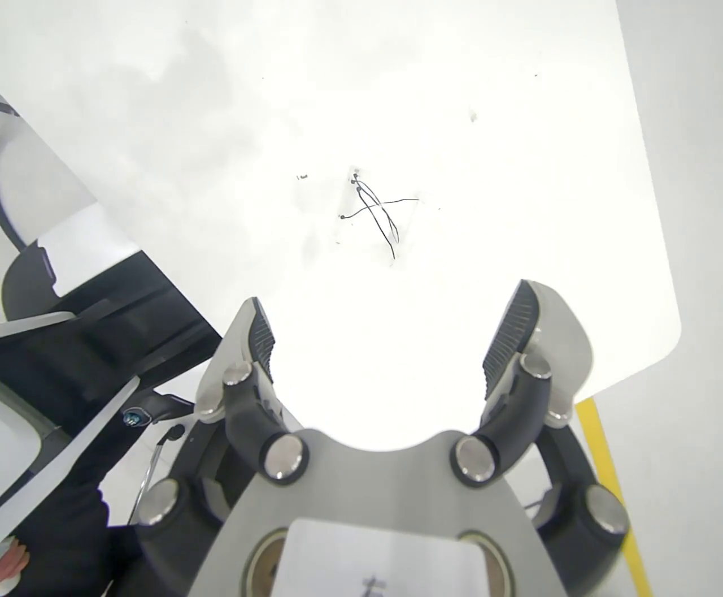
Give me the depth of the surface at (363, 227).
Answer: I'd say 31.8 centimetres.
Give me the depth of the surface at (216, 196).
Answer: I'd say 29.4 centimetres.
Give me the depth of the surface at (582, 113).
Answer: I'd say 29.9 centimetres.
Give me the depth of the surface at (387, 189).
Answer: I'd say 30.7 centimetres.
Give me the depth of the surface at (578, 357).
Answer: I'd say 8.1 centimetres.
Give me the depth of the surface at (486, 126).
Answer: I'd say 29.5 centimetres.
